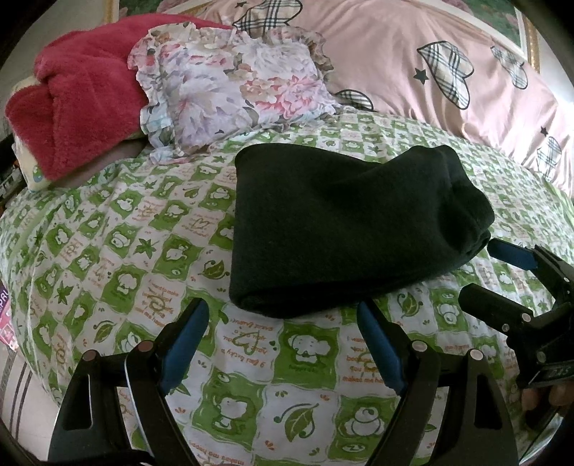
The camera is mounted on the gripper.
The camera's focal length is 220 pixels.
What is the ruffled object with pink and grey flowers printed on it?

It is a pillow.

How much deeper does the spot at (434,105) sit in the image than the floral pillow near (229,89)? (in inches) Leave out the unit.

3.4

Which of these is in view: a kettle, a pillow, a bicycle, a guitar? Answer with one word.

Pillow

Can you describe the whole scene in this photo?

A piece of folded dark fabric lies on a bed covered with a green and white patterned sheet. Behind it are a ruffled floral pillow, a red blanket and pink bedding with dark plaid shapes and stars. Black gripper parts reach in from the bottom and right edges.

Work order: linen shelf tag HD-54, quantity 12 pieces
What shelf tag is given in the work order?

The shelf tag is HD-54.

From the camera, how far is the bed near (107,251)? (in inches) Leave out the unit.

7.1

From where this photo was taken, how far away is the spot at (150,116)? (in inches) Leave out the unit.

11.6

